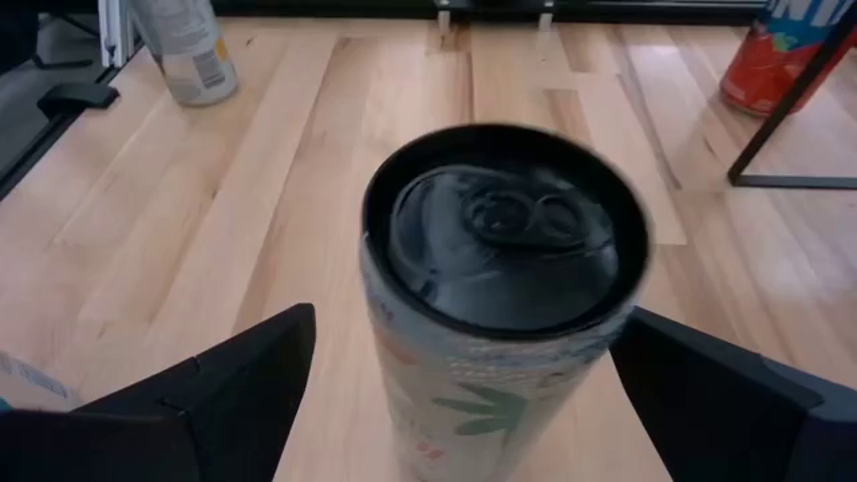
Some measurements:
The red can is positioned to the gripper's right.
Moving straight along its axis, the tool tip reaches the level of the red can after 248 millimetres.
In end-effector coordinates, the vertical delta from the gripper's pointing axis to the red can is 96 millimetres up.
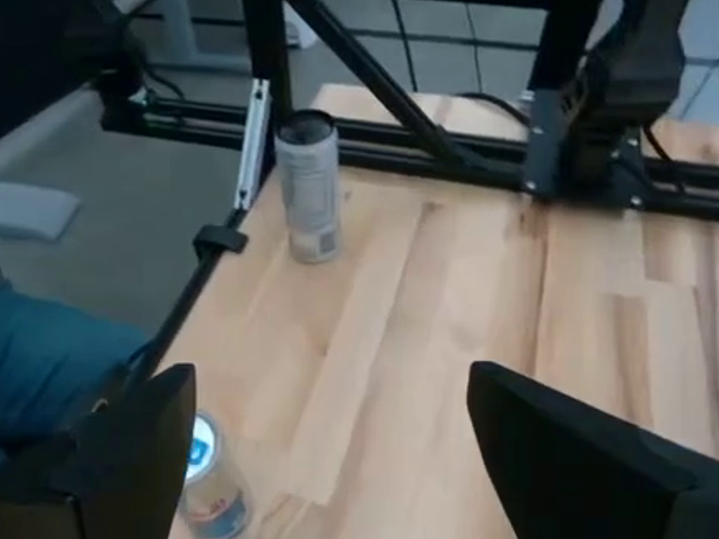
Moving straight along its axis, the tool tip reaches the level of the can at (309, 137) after 395 millimetres.
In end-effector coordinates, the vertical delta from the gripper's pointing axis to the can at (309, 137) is 17 millimetres up.
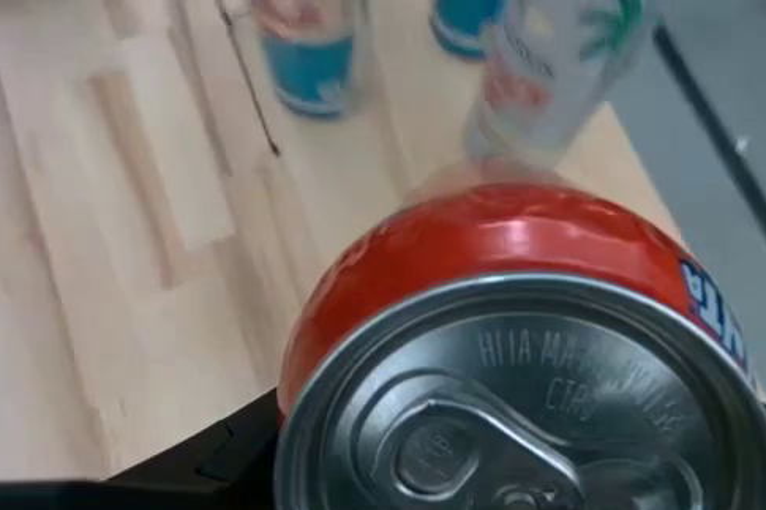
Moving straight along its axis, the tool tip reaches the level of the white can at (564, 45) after 100 millimetres.
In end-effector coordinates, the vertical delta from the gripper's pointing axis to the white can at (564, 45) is 73 millimetres up.
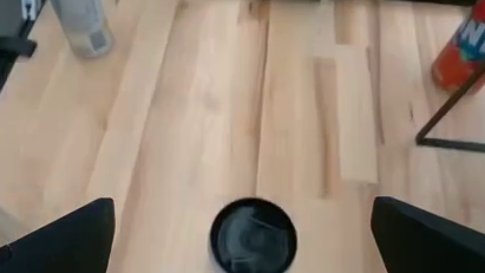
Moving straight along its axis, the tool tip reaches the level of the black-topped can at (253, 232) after 112 millimetres.
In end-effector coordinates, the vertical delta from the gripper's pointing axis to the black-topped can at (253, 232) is 80 millimetres down.
